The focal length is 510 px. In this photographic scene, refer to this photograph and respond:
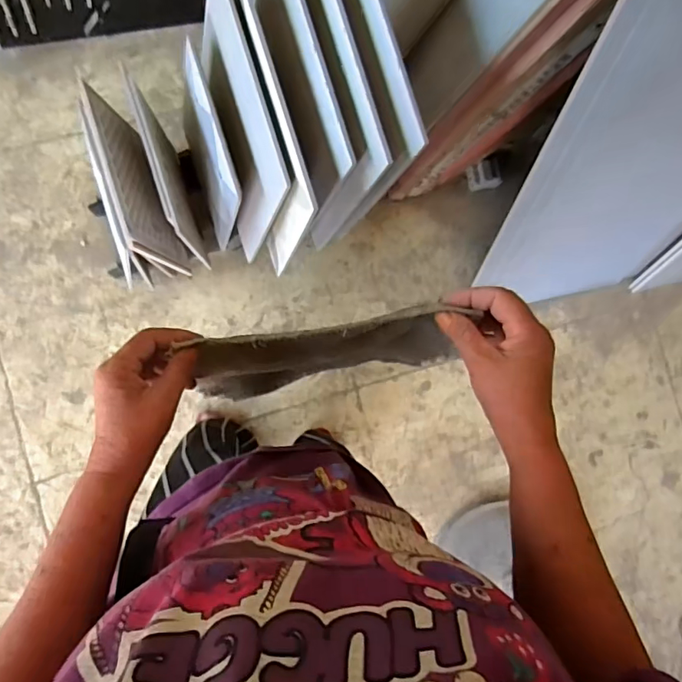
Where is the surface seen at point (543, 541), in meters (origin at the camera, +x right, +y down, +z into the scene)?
(0.138, 0.137, 0.348)

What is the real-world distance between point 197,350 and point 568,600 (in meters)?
0.329

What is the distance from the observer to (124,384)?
0.379 m

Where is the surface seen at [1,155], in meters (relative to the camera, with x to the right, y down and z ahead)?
(-0.885, -0.483, 1.328)

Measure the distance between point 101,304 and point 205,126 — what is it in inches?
23.65

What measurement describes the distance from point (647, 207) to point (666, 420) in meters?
0.647

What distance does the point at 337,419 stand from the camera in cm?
138.2

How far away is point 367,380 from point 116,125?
2.738ft

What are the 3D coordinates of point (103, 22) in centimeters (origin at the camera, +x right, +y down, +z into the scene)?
(-59.9, -79.9, 130.6)

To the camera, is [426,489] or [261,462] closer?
[261,462]

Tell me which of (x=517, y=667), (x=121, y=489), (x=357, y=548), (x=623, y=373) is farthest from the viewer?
(x=623, y=373)

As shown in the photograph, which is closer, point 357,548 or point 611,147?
point 357,548

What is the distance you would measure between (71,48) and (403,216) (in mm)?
1012

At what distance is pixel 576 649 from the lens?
317 mm

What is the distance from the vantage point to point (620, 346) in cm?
154.0

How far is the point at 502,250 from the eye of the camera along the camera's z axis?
1124 mm

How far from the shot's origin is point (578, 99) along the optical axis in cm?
78.7

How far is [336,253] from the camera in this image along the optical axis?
1416mm

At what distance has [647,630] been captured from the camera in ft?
4.840

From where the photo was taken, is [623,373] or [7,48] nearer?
[7,48]

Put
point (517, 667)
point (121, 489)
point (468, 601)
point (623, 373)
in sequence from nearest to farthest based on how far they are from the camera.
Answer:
1. point (517, 667)
2. point (468, 601)
3. point (121, 489)
4. point (623, 373)

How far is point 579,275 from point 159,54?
1.316 m

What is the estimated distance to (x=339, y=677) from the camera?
0.196m
